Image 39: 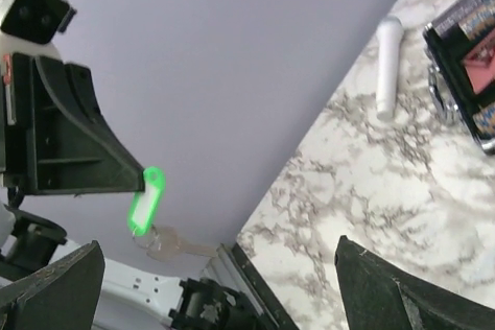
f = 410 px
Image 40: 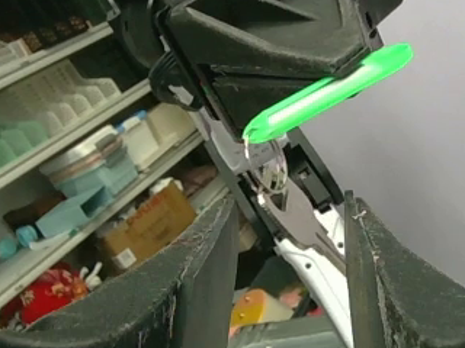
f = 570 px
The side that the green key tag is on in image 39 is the left.
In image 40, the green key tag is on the right.
